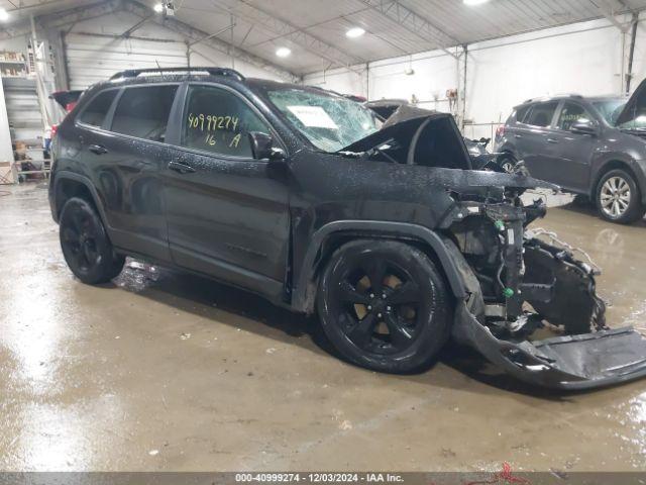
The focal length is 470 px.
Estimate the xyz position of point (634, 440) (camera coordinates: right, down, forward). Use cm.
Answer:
(134, 85, 202)

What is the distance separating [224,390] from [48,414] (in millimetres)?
816

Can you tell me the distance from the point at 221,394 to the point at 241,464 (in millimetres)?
570

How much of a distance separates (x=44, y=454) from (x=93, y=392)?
485mm

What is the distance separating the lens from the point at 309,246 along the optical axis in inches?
104

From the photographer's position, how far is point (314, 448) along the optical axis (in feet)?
6.44

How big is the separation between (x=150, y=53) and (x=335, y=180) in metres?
18.8

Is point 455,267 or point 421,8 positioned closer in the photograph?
point 455,267

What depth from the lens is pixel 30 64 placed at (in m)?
13.6

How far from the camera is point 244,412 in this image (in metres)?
2.23

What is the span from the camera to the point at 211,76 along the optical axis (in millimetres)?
3143

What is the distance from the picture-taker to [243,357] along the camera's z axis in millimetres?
2803

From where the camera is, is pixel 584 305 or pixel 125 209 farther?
pixel 125 209

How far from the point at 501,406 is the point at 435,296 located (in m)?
0.60

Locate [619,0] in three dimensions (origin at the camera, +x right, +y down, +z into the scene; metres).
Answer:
(6.69, -5.46, 10.64)

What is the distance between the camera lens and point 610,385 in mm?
2430

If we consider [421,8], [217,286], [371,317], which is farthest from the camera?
[421,8]

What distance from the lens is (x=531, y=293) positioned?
2721 millimetres

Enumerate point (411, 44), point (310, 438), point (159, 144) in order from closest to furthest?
1. point (310, 438)
2. point (159, 144)
3. point (411, 44)

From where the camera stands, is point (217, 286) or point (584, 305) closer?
point (584, 305)

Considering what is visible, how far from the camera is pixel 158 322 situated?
10.9 ft

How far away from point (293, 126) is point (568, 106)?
614 centimetres

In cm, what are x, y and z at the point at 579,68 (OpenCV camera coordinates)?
(665, -451, 1220)
